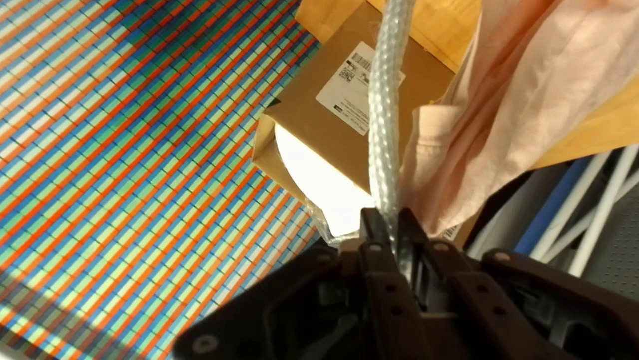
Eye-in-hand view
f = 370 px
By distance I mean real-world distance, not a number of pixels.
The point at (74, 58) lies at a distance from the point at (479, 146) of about 105cm.
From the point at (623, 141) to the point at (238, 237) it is 85cm.
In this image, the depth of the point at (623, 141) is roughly 60cm.
